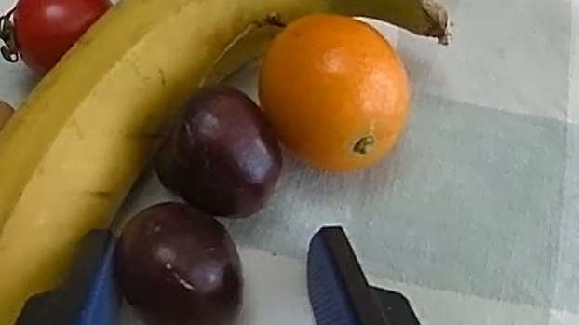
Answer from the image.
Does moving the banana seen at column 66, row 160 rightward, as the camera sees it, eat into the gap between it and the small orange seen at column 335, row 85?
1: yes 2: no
1
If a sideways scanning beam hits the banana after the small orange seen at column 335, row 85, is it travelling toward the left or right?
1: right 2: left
2
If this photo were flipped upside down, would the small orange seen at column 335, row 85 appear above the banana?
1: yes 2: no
2
